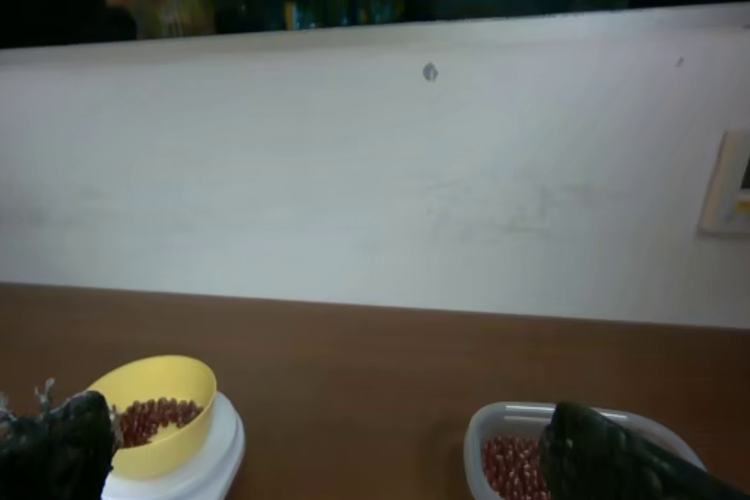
Is the pale-yellow bowl at pixel (160, 377) on the gripper's right or left side?
left
Compute the lateral displacement of the scale at pixel (194, 485) from the center of the fingertips.
4.5 in to the left
how far do the fingers have to go forward to get to the scale at pixel (194, 485)
around 7.3 in
